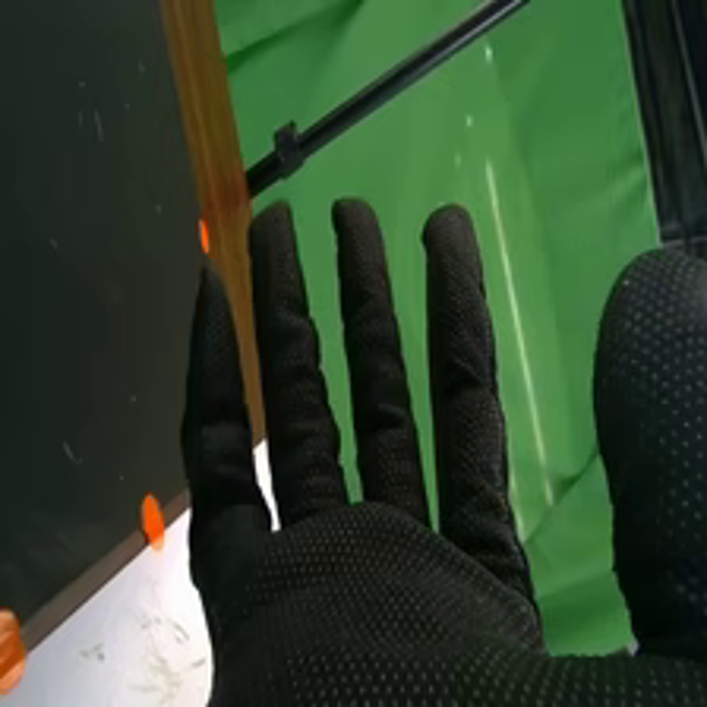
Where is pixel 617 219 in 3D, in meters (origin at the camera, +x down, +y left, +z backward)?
(-0.251, -0.881, -1.196)

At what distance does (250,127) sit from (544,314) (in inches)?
44.37

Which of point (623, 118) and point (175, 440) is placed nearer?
point (175, 440)

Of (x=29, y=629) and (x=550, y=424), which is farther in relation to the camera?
(x=550, y=424)

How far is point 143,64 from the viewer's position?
29.3 centimetres

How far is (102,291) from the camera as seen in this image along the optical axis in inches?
8.36

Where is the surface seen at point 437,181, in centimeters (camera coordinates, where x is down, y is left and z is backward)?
(-33.8, -28.4, -126.2)

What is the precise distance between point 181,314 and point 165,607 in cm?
12.8

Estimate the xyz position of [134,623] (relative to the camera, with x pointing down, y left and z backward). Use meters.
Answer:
(0.082, 0.119, -0.189)

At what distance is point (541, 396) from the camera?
123.9 cm

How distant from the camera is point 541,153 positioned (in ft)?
4.033

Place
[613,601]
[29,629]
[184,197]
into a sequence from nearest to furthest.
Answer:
[29,629] → [184,197] → [613,601]

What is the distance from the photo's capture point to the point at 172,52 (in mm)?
342

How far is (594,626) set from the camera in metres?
1.191

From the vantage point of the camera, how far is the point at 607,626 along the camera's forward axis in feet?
3.880

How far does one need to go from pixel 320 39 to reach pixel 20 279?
128.5 cm

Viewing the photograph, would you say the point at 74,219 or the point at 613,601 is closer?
the point at 74,219

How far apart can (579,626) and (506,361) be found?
21.96 inches

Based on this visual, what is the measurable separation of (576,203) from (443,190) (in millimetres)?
449

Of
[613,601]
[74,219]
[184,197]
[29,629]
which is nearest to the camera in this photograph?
[29,629]

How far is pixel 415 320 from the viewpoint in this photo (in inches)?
50.32

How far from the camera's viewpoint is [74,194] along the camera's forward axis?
0.674ft
